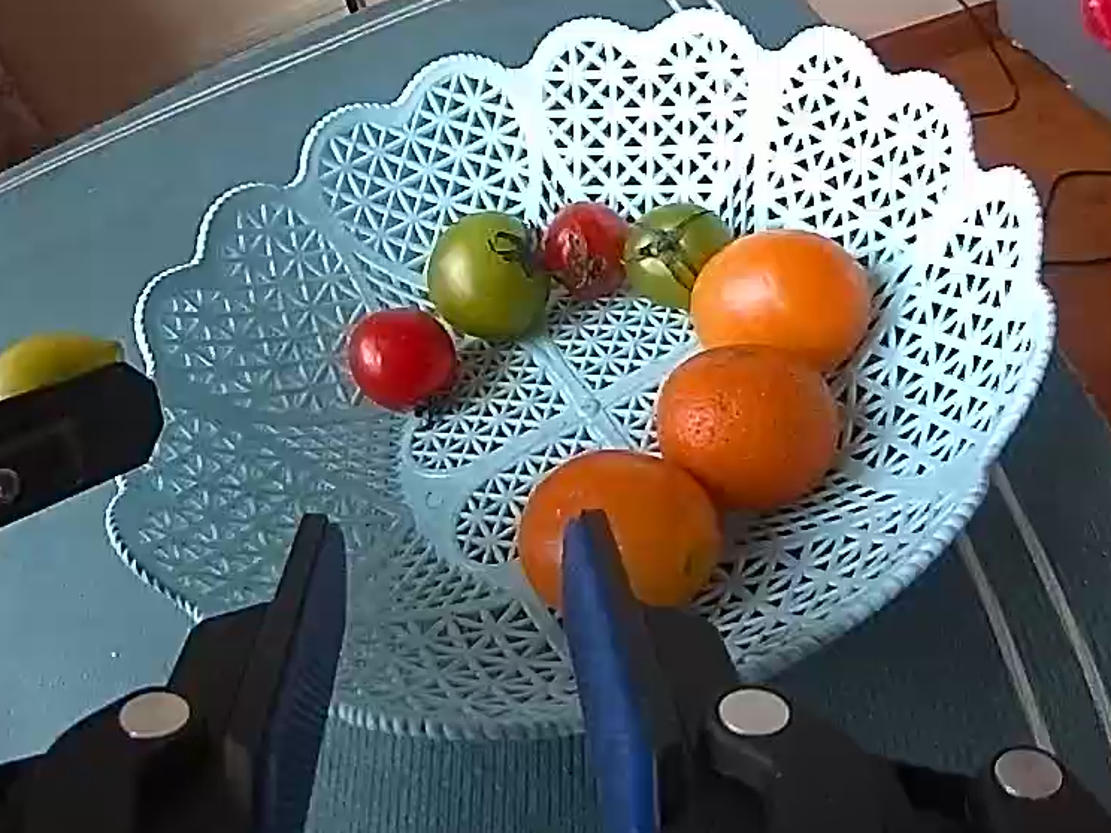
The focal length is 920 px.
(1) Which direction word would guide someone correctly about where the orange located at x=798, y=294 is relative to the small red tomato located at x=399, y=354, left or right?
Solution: Right.
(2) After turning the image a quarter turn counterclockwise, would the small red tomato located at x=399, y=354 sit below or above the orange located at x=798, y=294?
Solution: Below.
